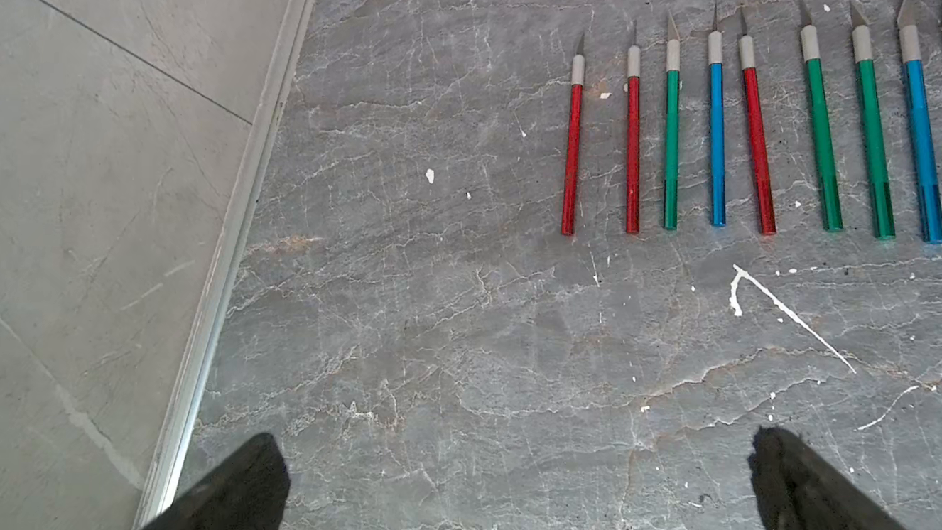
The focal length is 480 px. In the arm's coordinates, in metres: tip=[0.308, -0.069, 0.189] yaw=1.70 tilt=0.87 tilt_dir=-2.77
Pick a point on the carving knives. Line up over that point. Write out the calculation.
Carving knives: at (759, 145)
Where the gripper would land: (614, 423)
Error right in the picture ≈ 0.092 m
Error up in the picture ≈ 0.135 m
Picture right, in the arm's axes = (cos(yaw), sin(yaw)) = (cos(1.70), sin(1.70)) = (-0.129, 0.992)
Picture up, in the arm's axes = (-sin(yaw), cos(yaw)) = (-0.992, -0.129)
Move = error right × picture right + error up × picture up = 0.092 × (-0.129, 0.992) + 0.135 × (-0.992, -0.129) = (-0.146, 0.074) m
Target = tip + move = (0.308, -0.069) + (-0.146, 0.074) = (0.162, 0.005) m
Length of the move = √((-0.146)² + 0.074²) = 0.164 m
Already lined up (within 0.02 m)? 0.164 ≥ 0.02, so no
